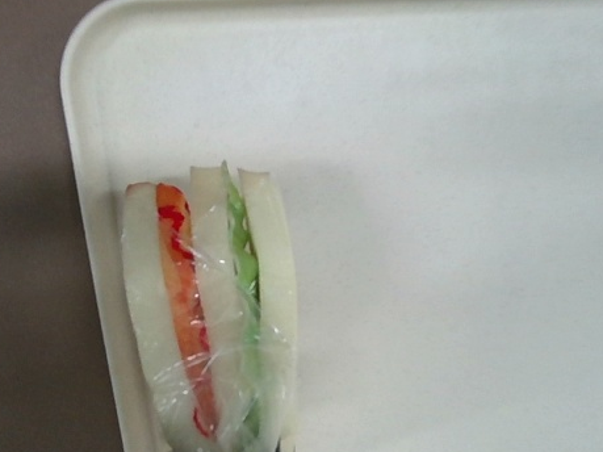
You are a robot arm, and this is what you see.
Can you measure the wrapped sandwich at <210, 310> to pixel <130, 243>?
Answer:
3.2 centimeters
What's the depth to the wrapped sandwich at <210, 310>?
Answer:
13.3 centimeters
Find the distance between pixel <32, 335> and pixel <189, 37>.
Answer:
14.5 centimeters
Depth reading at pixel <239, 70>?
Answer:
21.4 centimeters
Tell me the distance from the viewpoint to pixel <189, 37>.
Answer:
20.8 centimeters
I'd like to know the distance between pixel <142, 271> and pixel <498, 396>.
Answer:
20.7 centimeters
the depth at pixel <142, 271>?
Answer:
13.9 centimeters
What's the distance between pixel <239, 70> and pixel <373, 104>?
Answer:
6.0 centimeters
